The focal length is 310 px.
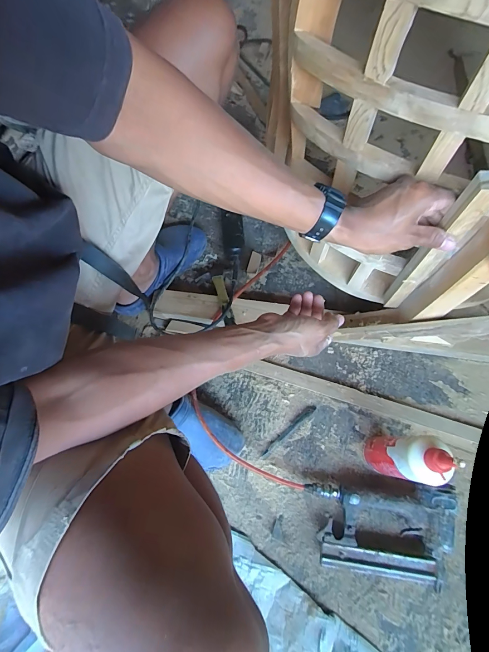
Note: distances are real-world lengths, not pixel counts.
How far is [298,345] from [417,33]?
47.0 cm

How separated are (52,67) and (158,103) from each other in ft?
0.256

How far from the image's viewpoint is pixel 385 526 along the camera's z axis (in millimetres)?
563

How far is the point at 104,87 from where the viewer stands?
222 millimetres

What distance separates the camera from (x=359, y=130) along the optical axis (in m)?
0.348

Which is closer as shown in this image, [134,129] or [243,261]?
[134,129]

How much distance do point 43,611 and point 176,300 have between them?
1.694 ft

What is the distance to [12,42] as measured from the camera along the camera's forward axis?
0.173 metres

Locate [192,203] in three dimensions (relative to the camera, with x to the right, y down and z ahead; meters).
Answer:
(-0.128, -0.305, 0.782)

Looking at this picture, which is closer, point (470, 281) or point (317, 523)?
point (470, 281)

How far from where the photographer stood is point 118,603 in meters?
0.197

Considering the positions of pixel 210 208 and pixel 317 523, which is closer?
pixel 317 523

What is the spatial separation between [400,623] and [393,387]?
390 mm

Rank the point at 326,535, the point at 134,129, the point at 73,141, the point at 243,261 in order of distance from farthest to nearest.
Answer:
the point at 243,261
the point at 326,535
the point at 73,141
the point at 134,129

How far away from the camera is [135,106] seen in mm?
244

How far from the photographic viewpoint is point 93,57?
8.06 inches

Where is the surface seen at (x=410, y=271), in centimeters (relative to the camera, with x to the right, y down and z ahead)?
(23.8, -7.9, 44.9)

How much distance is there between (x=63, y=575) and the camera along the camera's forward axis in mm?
214

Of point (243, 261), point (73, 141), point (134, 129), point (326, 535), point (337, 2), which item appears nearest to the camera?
point (134, 129)

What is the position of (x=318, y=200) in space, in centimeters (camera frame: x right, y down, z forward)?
(7.7, -12.9, 32.3)

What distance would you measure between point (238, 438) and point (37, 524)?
1.204 feet

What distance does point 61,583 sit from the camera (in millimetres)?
212

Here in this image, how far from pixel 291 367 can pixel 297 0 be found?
1.763ft
